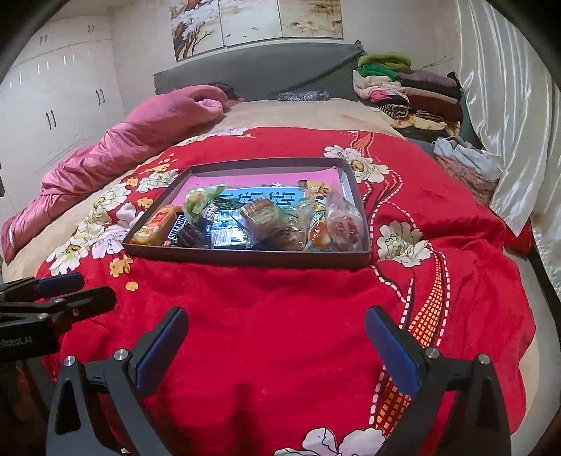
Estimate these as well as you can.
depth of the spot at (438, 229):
0.23 m
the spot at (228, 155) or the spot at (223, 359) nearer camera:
the spot at (223, 359)
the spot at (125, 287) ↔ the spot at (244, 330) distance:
0.16 m
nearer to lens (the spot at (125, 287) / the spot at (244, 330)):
the spot at (244, 330)
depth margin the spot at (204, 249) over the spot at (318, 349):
0.05 m
